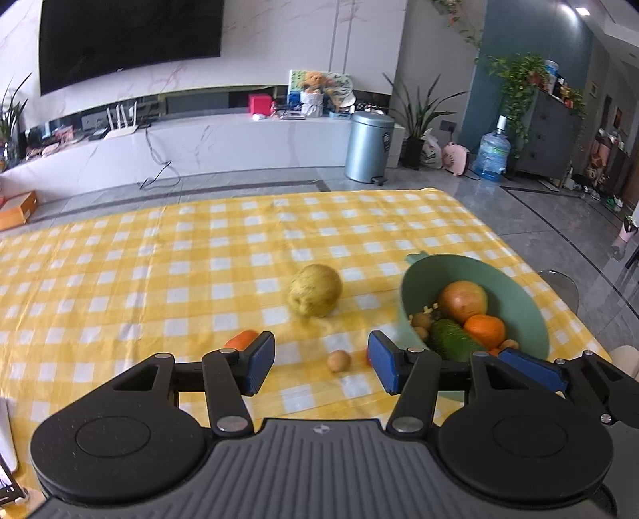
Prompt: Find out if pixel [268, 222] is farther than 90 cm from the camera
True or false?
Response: False

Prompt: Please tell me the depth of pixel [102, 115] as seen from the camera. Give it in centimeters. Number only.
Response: 129.2

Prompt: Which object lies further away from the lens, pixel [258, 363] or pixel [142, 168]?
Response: pixel [142, 168]

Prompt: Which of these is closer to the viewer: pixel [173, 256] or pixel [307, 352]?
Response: pixel [307, 352]

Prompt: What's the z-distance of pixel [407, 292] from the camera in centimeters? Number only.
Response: 32.8

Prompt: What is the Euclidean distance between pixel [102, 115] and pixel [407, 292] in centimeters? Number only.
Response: 198.9

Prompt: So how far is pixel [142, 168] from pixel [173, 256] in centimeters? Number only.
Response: 137.6

